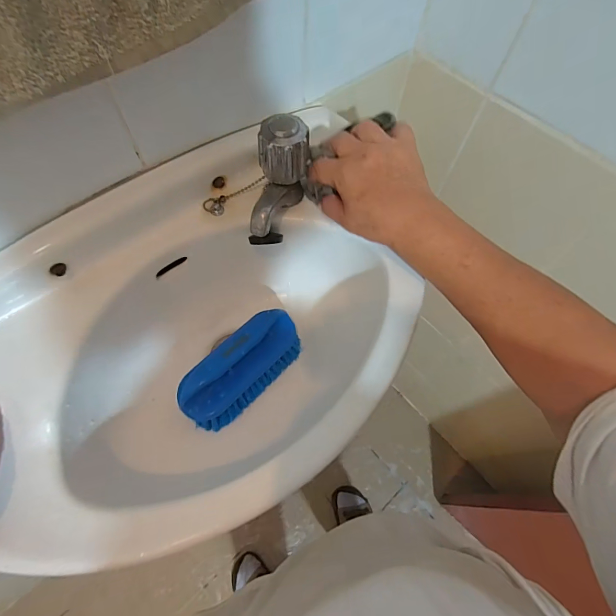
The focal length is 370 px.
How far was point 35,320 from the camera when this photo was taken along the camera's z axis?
0.317 m

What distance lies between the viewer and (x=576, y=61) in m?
0.376

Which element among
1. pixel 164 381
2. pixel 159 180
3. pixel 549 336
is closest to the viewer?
pixel 549 336

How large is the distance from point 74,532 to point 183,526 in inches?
2.88

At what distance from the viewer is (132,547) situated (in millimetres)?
245

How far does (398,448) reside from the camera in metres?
1.276

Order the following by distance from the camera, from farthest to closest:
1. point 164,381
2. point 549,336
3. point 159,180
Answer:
1. point 164,381
2. point 159,180
3. point 549,336

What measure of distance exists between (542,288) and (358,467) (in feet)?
3.580

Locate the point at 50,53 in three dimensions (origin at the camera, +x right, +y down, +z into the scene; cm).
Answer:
(-14.3, -14.1, 19.9)

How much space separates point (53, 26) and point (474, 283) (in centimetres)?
31.7

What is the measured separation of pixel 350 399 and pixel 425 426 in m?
1.068

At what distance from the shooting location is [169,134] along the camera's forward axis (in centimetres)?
33.8

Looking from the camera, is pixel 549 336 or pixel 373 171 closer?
pixel 549 336

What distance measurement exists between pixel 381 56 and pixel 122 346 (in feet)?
1.489

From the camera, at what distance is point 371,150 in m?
0.328

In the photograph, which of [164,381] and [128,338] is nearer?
[128,338]

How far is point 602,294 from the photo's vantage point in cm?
46.1

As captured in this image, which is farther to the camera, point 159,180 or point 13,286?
point 159,180

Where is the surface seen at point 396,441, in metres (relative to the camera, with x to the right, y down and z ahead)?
(0.304, 0.456, 1.282)

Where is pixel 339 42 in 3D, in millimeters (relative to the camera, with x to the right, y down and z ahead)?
(34, -291, 394)

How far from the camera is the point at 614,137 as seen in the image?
1.276 ft

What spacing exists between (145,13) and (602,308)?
555 mm

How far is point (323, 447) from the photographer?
29.4 cm
